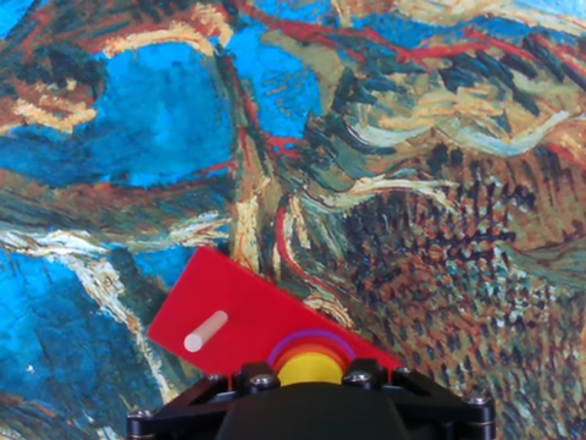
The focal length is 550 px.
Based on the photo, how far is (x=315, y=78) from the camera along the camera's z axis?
1.016 feet

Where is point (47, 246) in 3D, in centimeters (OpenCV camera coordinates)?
(-14.0, 1.5, 32.1)

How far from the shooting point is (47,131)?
32.0cm

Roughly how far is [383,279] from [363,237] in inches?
1.04

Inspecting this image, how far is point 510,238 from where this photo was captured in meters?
0.305

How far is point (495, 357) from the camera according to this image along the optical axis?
30.7 centimetres

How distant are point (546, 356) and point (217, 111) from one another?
230mm

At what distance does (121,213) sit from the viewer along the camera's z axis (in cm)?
31.8

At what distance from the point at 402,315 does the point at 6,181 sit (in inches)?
9.35

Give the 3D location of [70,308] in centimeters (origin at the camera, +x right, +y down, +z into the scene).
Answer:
(-12.7, 5.1, 32.1)

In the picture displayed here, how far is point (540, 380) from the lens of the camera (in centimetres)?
30.5

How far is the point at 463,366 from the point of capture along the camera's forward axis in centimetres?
30.8

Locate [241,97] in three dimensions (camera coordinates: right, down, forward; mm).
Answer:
(-29, -69, 313)

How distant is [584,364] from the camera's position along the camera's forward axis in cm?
30.4

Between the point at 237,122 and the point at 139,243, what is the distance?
88 mm

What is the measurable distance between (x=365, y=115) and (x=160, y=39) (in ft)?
0.402

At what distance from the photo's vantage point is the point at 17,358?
32.4 cm

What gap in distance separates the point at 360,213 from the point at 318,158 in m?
0.039
